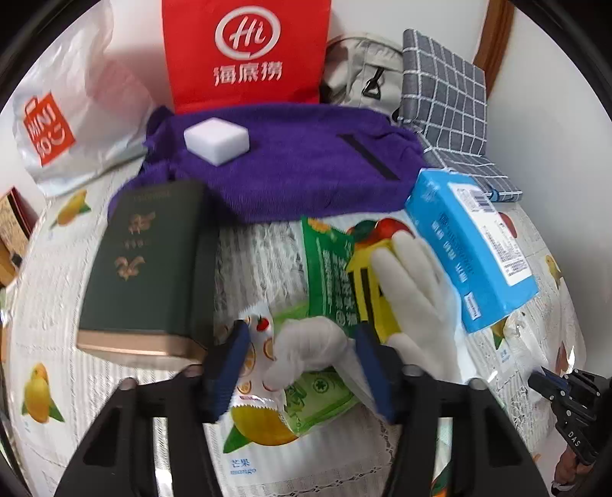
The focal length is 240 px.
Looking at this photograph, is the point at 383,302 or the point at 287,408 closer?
the point at 287,408

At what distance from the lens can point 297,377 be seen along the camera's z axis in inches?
4.06

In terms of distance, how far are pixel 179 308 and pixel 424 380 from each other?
0.359 ft

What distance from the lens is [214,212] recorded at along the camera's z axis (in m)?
0.172

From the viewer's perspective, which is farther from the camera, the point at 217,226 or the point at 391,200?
the point at 391,200

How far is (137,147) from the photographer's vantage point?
0.789ft

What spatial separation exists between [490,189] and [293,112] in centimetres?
33.4

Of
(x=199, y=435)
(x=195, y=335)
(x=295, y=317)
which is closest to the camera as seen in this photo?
(x=199, y=435)

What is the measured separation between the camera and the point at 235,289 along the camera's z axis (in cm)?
17.6

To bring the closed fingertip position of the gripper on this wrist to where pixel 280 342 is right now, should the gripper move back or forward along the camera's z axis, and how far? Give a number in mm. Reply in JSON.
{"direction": "back", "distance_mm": 23}

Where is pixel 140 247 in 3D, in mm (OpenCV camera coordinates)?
(-94, -10, 113)

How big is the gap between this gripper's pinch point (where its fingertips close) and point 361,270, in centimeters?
5.5

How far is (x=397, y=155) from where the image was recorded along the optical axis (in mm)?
278

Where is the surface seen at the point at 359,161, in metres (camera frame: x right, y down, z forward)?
(0.074, -0.136, 0.278)

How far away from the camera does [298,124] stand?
0.311m

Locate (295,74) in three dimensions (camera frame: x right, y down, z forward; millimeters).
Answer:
(-9, -279, 259)

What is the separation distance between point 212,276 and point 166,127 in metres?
0.255

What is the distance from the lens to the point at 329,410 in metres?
0.116

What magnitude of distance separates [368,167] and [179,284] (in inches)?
10.14

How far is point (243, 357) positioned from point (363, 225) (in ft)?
0.560

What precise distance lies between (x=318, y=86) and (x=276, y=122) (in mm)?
93

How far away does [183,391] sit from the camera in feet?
0.204

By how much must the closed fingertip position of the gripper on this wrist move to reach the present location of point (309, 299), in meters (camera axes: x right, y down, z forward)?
(0.005, -0.013, 0.021)

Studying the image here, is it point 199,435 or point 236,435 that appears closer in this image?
point 199,435

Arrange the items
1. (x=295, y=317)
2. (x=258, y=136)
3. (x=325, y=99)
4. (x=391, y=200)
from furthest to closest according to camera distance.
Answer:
(x=325, y=99)
(x=258, y=136)
(x=391, y=200)
(x=295, y=317)

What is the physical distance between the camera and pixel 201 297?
128mm

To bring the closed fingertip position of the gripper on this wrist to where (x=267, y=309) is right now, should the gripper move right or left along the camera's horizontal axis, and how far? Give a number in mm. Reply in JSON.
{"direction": "left", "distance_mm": 19}
